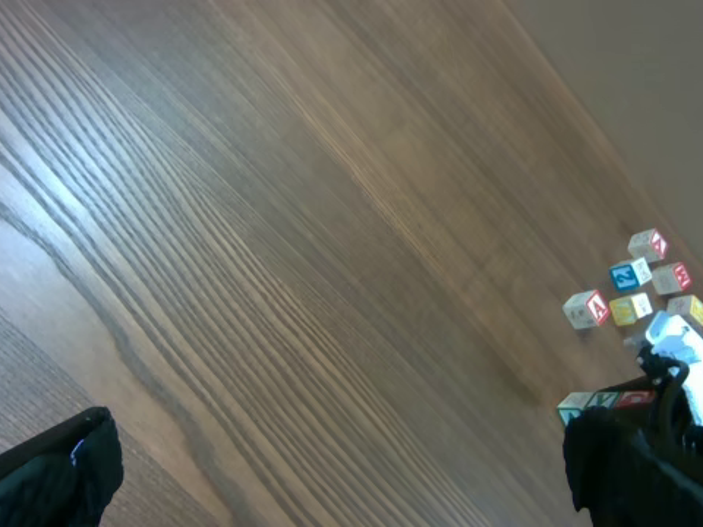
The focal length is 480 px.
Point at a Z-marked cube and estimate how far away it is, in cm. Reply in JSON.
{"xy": [586, 309], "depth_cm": 50.3}
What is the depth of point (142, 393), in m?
0.314
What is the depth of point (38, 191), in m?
0.315
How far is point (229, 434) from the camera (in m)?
0.332
